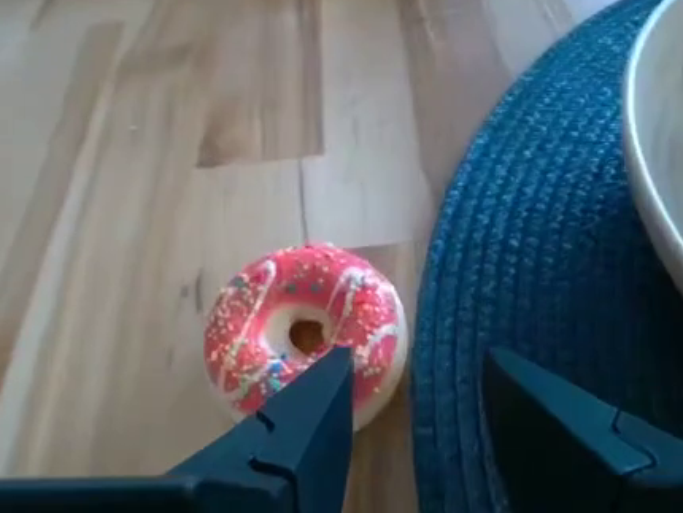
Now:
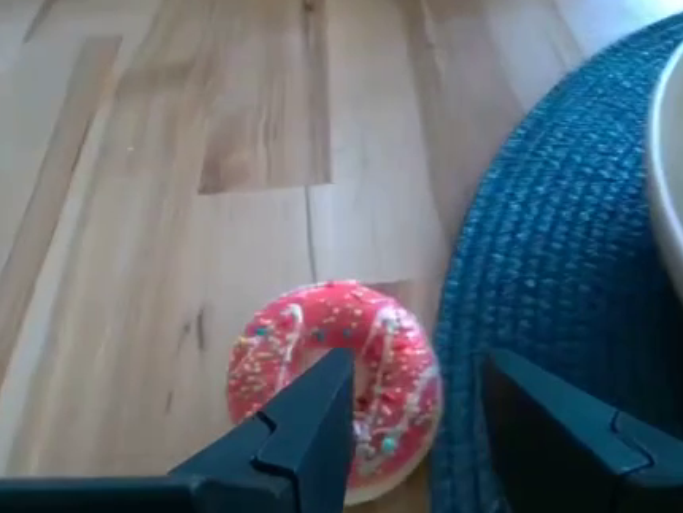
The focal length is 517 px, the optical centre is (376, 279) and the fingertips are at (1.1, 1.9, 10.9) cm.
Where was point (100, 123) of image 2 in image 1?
[104, 104]
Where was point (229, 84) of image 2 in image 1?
[226, 64]
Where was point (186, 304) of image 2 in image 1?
[185, 270]
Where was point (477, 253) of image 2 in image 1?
[463, 215]
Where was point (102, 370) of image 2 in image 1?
[107, 331]
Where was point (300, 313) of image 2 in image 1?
[274, 268]
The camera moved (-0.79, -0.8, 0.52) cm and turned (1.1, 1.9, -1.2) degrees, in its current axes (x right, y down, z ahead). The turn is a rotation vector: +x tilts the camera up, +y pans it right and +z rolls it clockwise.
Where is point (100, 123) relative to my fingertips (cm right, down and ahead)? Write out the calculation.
Match in image 1: (104, 104)
Lens distortion: small
Corrected for the turn = (104, 104) rotated by (-1.1, -1.9, 1.2) degrees = (87, 106)
Shift in y = 106 − 123 = -17 px
Pixels from centre = 106 − 279 = -173 px
Depth = (focal length × move down − pixels from centre × move ahead) ÷ shift = (517 × (-0.8) − (-173) × 0.52) ÷ (-17) = (-413.6 − (-89.96)) ÷ (-17) = -323.64 ÷ (-17) = 19.0 cm
Right of the camera ≈ -10.2 cm
Down from the camera ≈ -5.9 cm
Offset = (right, down, depth) − fingertips = (-10.2, -5.9, 19.0) − (1.1, 1.9, 10.9) = (-11.3, -7.8, 8.1) cm
Is that point where the fingertips would close? no
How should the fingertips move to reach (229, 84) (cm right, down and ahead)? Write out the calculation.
Match in image 1: (226, 64)
Lens distortion: small
Corrected for the turn = (226, 64) rotated by (-1.1, -1.9, 1.2) degrees = (213, 70)
Shift in x = 213 − 229 = -16 px
Pixels from centre = 213 − 376 = -163 px
Depth = (focal length × move right − pixels from centre × move ahead) ÷ shift = (517 × (-0.79) − (-163) × 0.52) ÷ (-16) = (-408.43 − (-84.76)) ÷ (-16) = -323.67 ÷ (-16) = 20.2 cm
Right of the camera = (x − centre x) × depth ÷ focal length = (229 − 376) × 20.2 ÷ 517 = -5.7 cm
Down from the camera = (y − centre y) × depth ÷ focal length = (84 − 279) × 20.2 ÷ 517 = -7.6 cm
Offset = (right, down, depth) − fingertips = (-5.7, -7.6, 20.2) − (1.1, 1.9, 10.9) = (-6.8, -9.5, 9.3) cm
Is that point where the fingertips would close? no
